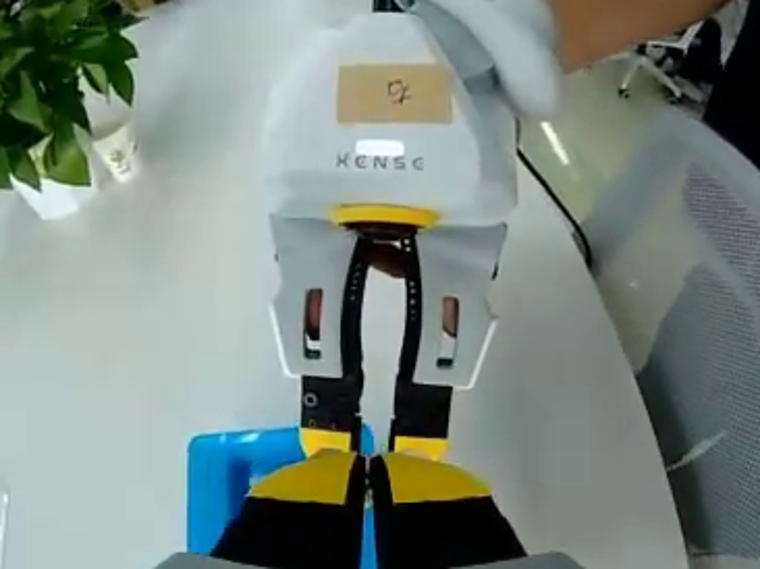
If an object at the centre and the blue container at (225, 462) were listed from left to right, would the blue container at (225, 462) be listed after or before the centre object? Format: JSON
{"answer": "before"}
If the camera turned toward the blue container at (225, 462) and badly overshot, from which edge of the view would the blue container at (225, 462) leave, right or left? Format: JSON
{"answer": "right"}
